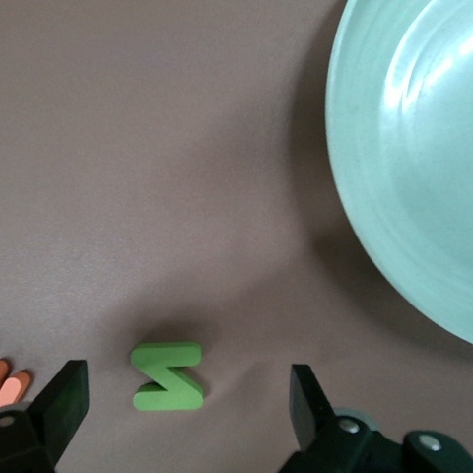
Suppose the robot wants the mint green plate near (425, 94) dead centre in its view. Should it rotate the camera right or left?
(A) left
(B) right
(B) right
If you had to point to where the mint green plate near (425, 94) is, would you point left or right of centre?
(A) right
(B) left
(A) right
